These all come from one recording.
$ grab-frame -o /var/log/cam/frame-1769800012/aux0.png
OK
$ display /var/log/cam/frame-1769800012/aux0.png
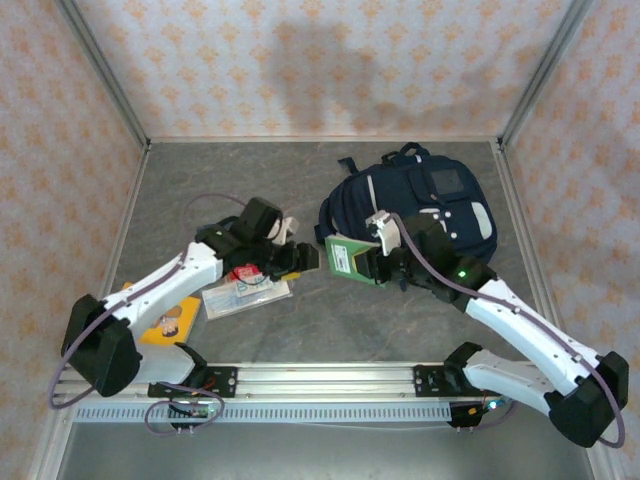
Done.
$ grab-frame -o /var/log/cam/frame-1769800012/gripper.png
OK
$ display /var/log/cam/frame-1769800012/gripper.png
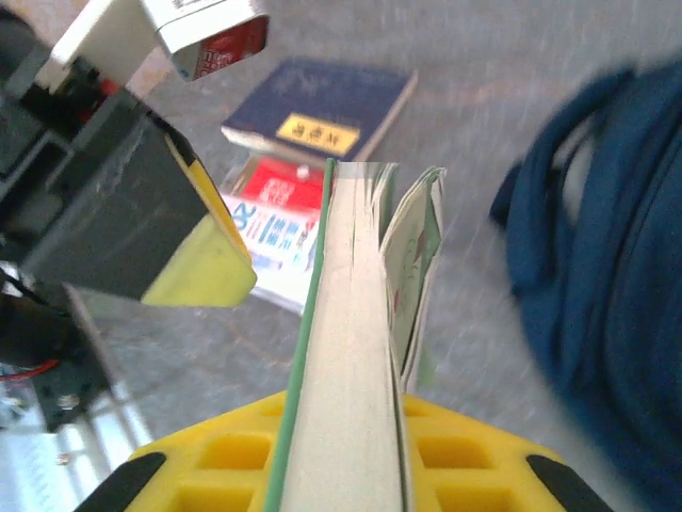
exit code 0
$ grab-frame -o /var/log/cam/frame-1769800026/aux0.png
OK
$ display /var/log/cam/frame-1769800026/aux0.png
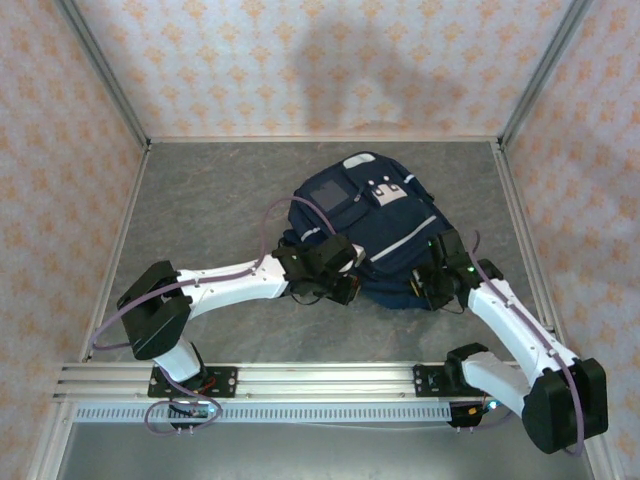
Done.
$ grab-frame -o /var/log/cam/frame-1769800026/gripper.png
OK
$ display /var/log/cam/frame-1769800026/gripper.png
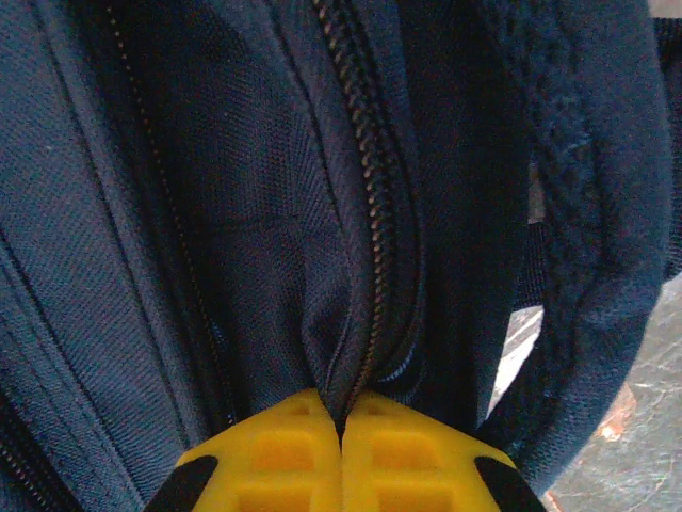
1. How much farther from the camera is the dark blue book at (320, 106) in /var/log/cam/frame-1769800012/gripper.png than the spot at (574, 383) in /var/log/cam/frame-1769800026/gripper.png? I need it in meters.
0.367
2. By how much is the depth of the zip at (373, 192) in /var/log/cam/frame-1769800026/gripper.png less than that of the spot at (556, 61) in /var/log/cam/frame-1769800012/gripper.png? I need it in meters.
0.299
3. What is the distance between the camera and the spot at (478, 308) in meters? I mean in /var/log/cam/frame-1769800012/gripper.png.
0.297
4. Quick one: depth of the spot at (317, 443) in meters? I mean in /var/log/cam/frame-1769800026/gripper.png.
0.068
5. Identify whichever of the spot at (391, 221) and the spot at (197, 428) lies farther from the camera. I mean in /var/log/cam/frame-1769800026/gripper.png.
spot at (197, 428)
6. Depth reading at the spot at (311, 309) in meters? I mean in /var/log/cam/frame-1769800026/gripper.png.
0.087
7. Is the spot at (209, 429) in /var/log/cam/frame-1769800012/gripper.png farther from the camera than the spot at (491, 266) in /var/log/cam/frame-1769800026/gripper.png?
no
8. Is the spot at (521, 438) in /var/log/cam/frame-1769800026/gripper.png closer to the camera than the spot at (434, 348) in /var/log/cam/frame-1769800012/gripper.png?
yes
